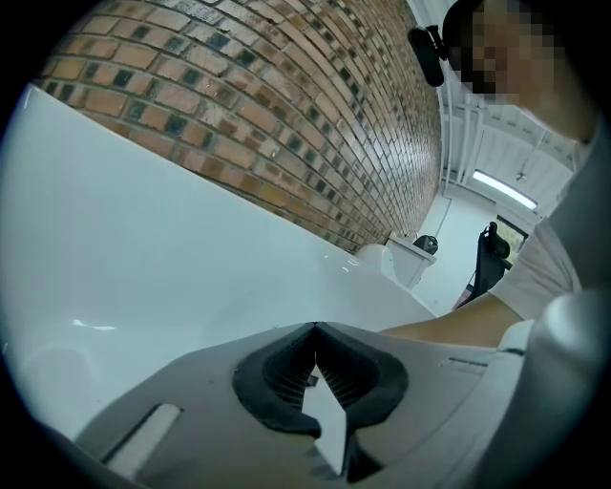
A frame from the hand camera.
Input: Given the brick wall at x=285, y=115 and pixel x=437, y=244, return the one farther from the camera. If it isn't there, say 'not visible'.
Output: Pixel x=437, y=244
